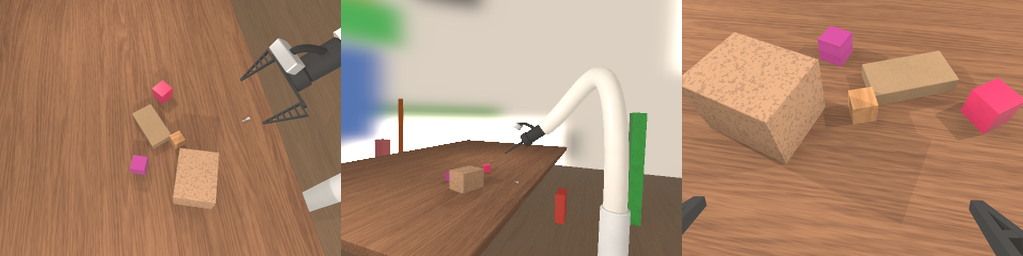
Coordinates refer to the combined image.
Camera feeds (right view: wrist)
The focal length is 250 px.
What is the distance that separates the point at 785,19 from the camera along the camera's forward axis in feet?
1.438

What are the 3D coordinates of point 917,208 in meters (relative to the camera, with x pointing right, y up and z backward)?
(0.065, -0.080, -0.253)

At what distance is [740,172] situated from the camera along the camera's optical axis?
27.6 centimetres

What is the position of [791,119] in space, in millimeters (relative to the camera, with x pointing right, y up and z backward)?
(-62, 9, -255)

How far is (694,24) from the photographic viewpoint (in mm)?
433

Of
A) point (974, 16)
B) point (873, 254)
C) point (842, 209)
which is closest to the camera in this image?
point (873, 254)

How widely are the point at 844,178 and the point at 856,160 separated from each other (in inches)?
1.00

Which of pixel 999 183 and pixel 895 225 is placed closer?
pixel 895 225

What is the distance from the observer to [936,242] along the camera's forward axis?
0.236 metres

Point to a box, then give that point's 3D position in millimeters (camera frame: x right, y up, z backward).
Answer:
[756,94], at (-89, 32, -233)

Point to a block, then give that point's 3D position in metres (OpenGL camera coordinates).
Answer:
[863,105], at (0.012, 0.026, -0.290)

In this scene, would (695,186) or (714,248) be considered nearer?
(714,248)

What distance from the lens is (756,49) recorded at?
269 mm

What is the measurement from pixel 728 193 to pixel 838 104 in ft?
0.538

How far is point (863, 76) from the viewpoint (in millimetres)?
349

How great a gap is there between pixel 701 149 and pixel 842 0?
1.177 ft

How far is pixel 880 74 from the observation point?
1.077 ft

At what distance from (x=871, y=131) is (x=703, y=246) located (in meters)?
0.206

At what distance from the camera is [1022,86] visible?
1.131ft
